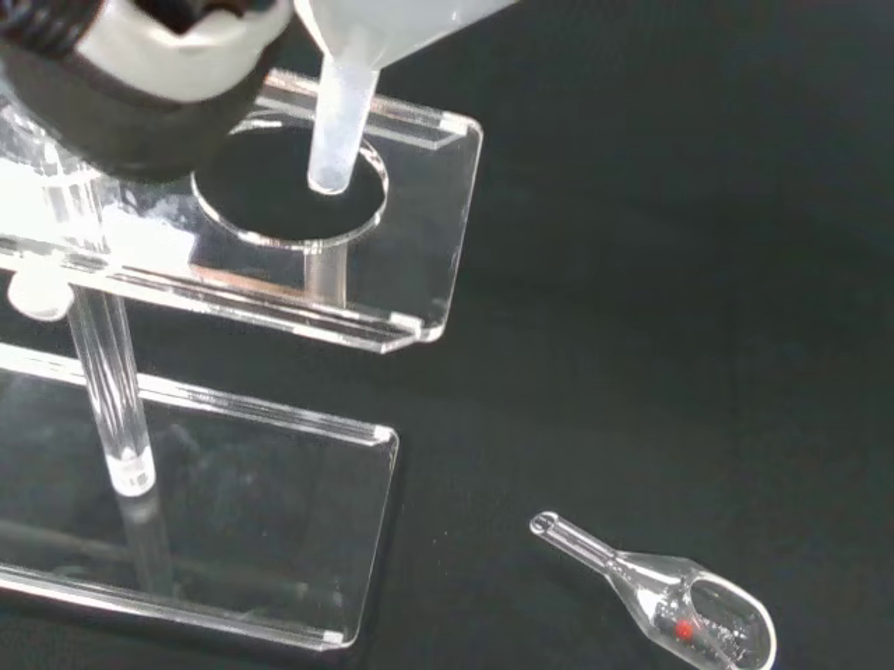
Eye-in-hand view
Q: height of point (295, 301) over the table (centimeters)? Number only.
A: 18.3
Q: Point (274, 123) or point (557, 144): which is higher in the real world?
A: point (274, 123)
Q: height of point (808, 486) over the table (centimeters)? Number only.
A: 0.0
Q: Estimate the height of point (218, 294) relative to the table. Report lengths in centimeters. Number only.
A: 18.1
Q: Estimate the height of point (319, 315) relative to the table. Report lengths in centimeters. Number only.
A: 18.2
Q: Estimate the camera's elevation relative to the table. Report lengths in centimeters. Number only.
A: 32.8
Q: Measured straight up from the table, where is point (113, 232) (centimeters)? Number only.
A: 18.3
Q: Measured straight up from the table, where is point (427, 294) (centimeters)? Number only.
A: 18.5
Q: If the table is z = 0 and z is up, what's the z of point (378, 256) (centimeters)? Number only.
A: 18.5
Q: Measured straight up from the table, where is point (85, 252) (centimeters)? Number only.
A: 18.2
